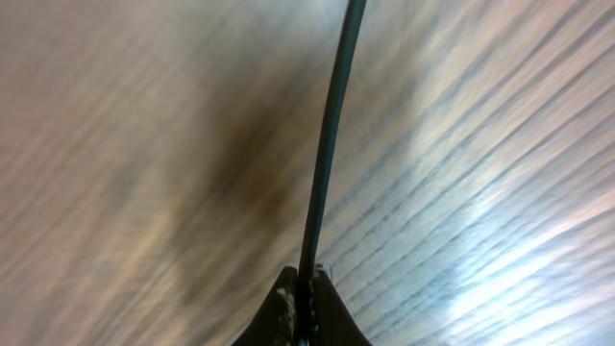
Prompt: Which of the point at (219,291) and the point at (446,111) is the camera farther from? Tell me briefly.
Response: Probably the point at (219,291).

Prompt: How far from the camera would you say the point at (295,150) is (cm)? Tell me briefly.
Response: The depth is 10.6 cm.

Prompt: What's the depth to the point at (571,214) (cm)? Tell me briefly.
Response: Roughly 10.8 cm from the viewpoint.

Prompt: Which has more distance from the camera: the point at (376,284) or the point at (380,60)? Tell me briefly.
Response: The more distant is the point at (376,284).

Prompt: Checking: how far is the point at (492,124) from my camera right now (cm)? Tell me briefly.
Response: Depth: 10.0 cm.

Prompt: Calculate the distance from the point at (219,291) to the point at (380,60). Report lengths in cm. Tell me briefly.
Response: About 10.5 cm apart.

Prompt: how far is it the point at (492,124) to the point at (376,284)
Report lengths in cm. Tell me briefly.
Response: It's about 7.1 cm.

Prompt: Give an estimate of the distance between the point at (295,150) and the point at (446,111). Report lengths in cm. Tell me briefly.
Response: The distance is about 5.0 cm.

